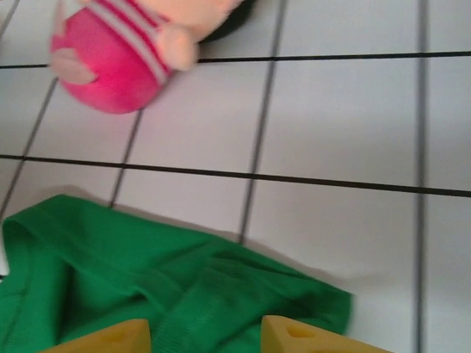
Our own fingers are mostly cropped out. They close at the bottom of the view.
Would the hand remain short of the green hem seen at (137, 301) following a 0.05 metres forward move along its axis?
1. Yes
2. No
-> 1
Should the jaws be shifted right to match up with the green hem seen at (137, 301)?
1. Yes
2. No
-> 2
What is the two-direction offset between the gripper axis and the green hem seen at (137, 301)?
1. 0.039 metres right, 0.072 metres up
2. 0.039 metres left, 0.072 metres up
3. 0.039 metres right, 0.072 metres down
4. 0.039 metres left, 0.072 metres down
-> 4
